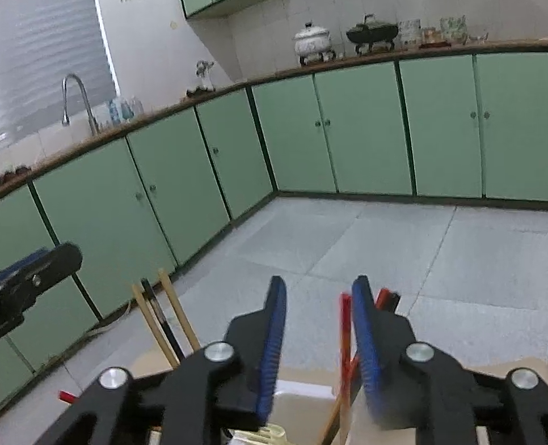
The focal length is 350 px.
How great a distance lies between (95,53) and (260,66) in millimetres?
1278

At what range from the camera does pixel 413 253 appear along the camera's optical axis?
1363mm

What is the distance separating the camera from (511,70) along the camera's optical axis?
108.1 cm

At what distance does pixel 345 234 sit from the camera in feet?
5.45

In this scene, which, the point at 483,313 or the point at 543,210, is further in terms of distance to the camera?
the point at 543,210

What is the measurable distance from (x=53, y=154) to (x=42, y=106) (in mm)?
276

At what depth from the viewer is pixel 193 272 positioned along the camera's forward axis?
1730 mm

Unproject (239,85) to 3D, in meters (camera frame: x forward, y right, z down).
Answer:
(1.967, -0.221, -0.814)

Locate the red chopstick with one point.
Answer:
(345,345)

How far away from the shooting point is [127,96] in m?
1.95

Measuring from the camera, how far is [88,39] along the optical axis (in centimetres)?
167.3

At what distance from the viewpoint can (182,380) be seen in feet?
0.24

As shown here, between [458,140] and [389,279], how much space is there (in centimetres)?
72.8

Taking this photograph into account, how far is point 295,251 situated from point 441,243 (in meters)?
0.67

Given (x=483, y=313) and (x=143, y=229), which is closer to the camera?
(x=483, y=313)

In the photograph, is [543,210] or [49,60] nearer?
[543,210]

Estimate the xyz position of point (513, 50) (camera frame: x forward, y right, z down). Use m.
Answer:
(1.033, 0.950, -0.695)

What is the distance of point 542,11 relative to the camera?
116.5 cm
